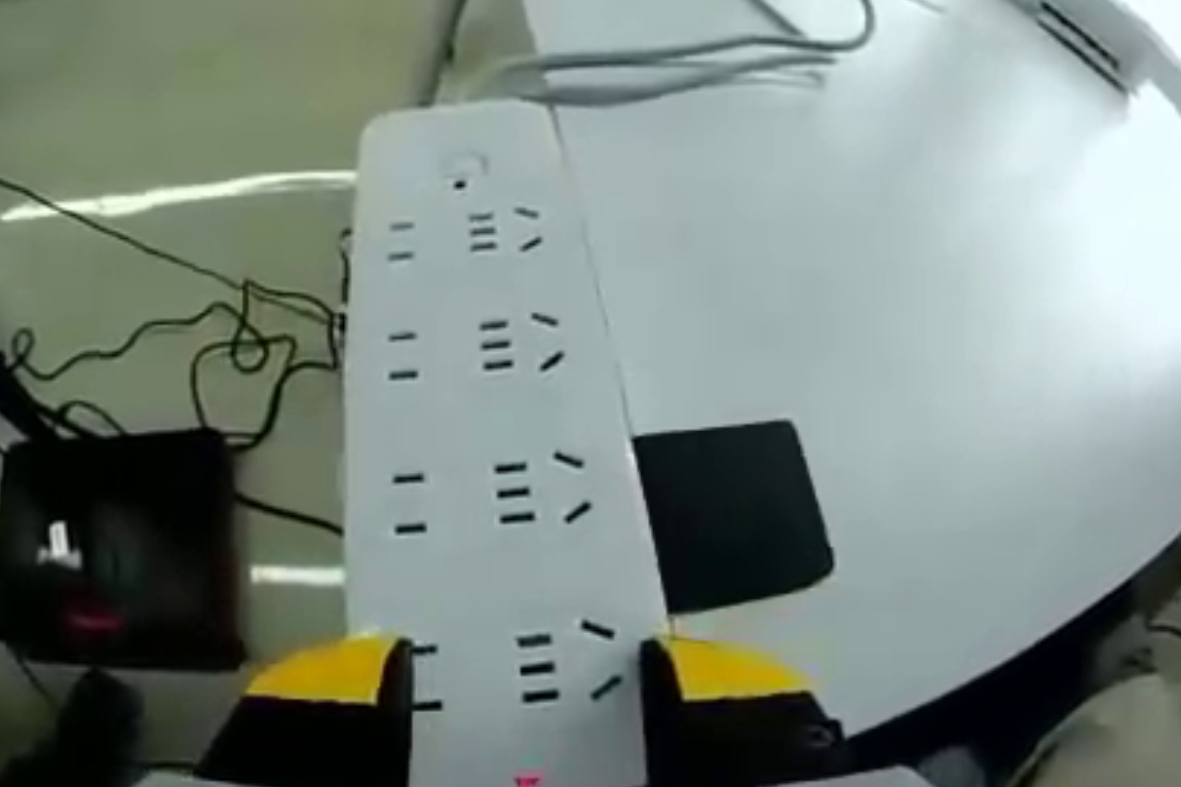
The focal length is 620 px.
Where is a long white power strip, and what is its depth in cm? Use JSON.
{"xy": [489, 434], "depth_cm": 15.2}
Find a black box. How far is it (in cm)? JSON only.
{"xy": [112, 545], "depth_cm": 75.0}
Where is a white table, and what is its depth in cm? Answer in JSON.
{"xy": [945, 273], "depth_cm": 22.8}
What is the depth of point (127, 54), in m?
1.56
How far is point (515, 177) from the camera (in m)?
0.20
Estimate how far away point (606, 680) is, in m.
0.12
